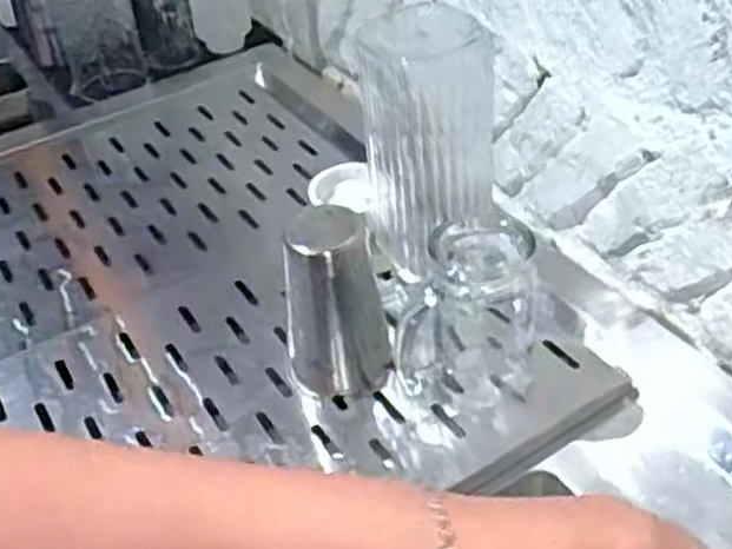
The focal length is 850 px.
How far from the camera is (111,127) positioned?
3.283 ft

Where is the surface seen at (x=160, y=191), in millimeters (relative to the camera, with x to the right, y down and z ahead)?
(-223, -90, 923)

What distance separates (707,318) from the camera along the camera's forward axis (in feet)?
2.33

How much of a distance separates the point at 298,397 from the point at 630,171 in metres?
0.33

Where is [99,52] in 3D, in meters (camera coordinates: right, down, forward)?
(-0.346, -0.288, 1.104)

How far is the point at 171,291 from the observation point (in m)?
0.78

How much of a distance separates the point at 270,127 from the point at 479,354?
1.381 ft

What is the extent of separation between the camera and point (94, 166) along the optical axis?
3.156ft

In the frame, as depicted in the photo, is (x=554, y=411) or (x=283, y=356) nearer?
(x=554, y=411)

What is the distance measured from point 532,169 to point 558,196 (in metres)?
0.04

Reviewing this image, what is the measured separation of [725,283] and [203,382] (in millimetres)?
425

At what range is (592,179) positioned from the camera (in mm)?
764

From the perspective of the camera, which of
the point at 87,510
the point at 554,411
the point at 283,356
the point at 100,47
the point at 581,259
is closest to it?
the point at 87,510

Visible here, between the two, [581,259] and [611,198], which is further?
[581,259]

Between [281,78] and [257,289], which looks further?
[281,78]

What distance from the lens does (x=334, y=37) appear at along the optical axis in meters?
1.09

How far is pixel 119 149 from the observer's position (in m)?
0.97

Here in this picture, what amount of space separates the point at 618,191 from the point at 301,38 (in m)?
0.58

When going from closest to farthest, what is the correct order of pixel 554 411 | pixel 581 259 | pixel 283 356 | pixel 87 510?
pixel 87 510
pixel 554 411
pixel 283 356
pixel 581 259

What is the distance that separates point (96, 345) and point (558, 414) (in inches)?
15.30

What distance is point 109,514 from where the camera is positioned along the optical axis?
0.33m

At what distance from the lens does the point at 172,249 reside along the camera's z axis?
831 mm

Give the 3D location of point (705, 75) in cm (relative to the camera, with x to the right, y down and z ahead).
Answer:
(24.1, -14.1, 60.5)
